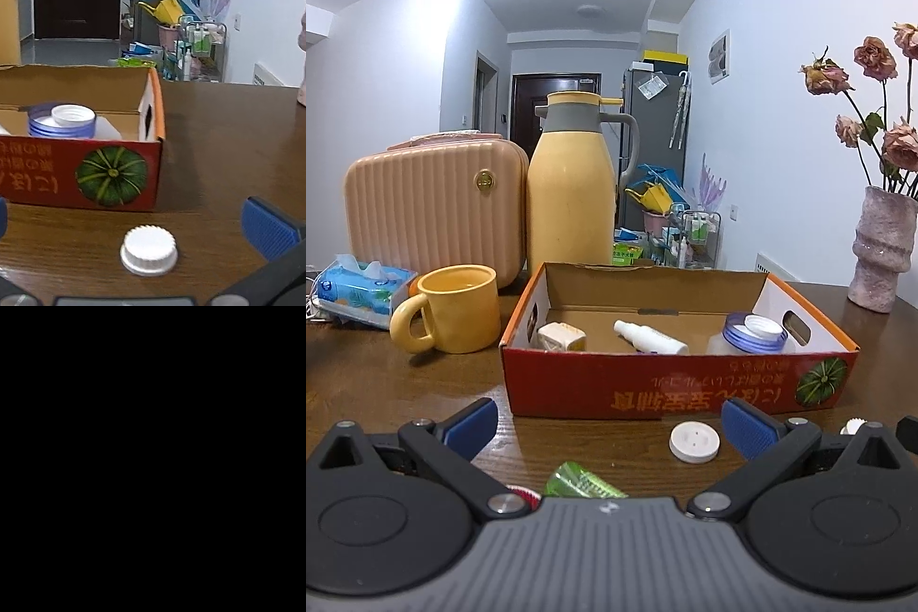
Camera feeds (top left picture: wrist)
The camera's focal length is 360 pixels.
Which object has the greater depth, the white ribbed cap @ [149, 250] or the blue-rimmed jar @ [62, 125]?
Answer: the blue-rimmed jar
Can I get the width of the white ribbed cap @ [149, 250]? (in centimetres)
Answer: I'd estimate 4.2 centimetres.
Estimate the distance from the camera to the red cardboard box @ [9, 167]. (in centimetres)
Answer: Roughly 29.3 centimetres from the viewpoint.
